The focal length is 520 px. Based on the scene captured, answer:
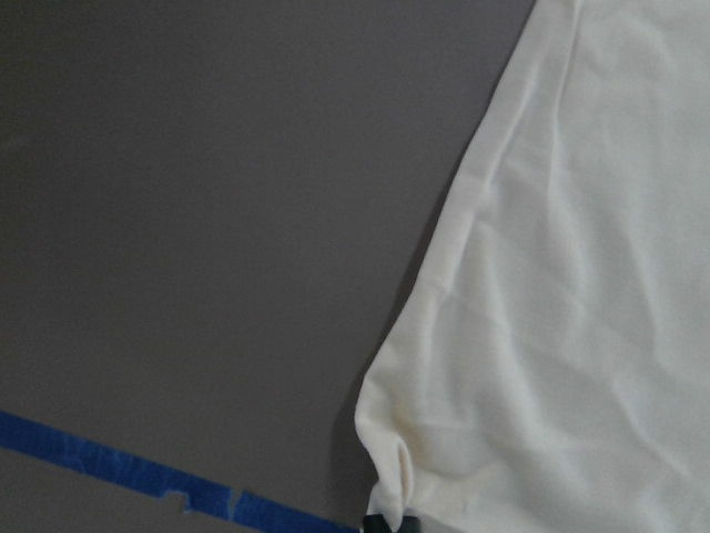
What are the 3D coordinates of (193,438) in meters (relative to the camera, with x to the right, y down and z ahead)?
(-0.047, 0.049, 0.151)

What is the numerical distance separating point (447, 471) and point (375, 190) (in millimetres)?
87

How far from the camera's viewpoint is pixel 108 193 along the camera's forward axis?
0.142 meters

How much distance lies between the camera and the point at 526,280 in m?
0.155

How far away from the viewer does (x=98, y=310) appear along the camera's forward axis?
0.145m

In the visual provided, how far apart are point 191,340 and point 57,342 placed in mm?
37

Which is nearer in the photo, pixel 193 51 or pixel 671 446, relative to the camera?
pixel 193 51

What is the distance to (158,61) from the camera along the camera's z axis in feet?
0.460

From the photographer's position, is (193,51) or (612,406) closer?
(193,51)

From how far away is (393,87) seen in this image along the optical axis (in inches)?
5.76

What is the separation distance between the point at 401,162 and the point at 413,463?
9.0 centimetres

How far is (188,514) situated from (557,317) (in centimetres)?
12.5

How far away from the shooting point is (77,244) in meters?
0.143

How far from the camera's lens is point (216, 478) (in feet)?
0.499

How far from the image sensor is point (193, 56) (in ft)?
0.462

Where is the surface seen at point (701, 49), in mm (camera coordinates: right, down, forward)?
(103, -65, 152)

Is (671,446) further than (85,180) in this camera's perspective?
Yes

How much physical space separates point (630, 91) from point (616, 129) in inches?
0.46

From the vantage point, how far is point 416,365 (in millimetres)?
153

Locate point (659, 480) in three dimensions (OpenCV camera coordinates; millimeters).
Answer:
(98, 68, 165)

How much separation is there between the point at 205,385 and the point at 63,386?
3.9 centimetres
